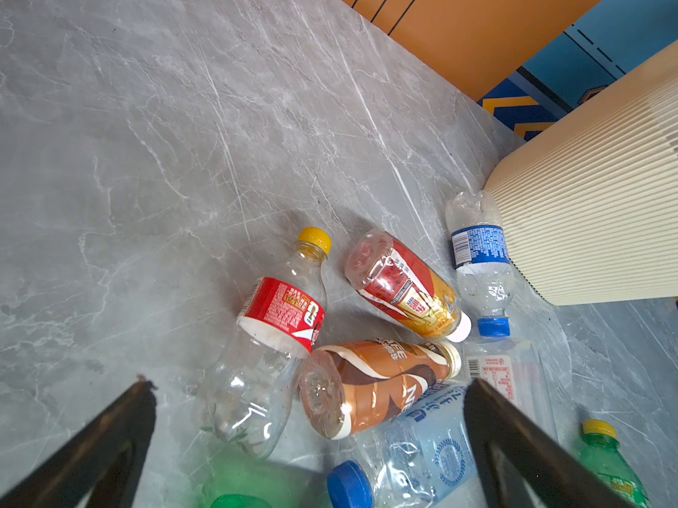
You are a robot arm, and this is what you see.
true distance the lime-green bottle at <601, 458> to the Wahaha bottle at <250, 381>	42.6 cm
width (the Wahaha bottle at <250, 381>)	5.5 cm
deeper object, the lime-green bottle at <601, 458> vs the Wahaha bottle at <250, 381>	The lime-green bottle
